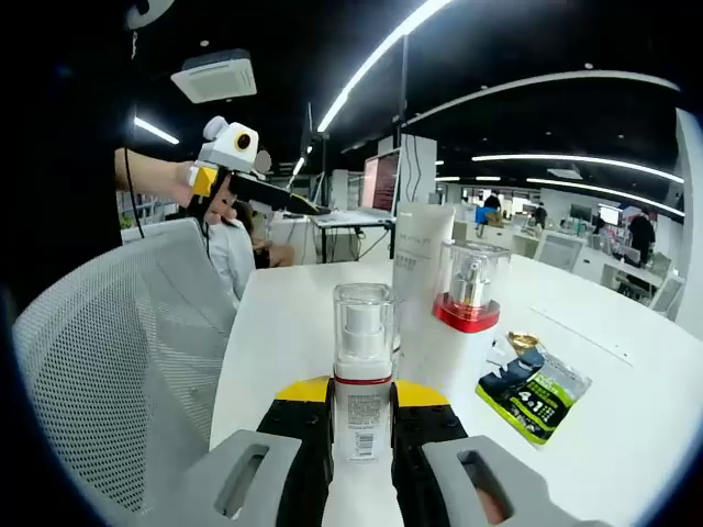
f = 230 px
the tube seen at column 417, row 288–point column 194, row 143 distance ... 227.6 inches.
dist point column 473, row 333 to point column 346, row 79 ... 138.3 inches.
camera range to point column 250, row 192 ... 11.1 inches.
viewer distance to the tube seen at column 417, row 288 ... 6.6 inches.
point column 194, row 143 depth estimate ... 135.5 inches.
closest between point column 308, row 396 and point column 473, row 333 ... Point column 308, row 396.
